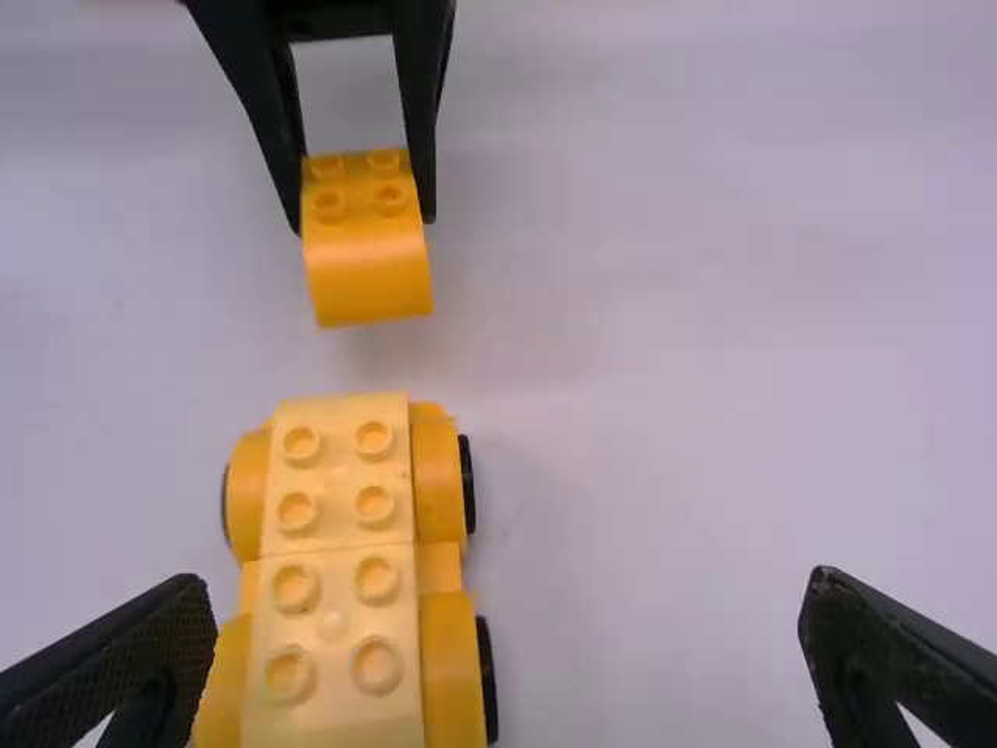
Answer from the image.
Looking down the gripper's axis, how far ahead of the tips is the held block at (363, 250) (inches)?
In the pointing direction, the distance still to close between the jaws and the held block at (363, 250) is 3.5 inches.
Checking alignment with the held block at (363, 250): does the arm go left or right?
Compared with the jaws, the held block at (363, 250) is off to the left.
